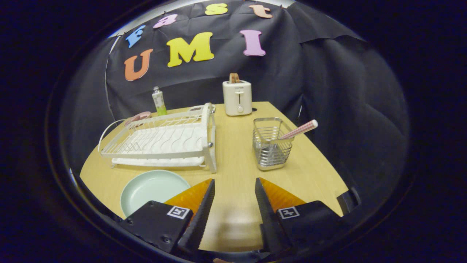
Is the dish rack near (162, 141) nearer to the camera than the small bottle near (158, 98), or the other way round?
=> The dish rack
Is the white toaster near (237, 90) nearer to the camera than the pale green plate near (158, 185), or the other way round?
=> The pale green plate
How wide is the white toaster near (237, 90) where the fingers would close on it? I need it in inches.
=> 4.7 inches
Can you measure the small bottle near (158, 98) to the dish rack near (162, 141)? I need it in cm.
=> 33.6 centimetres
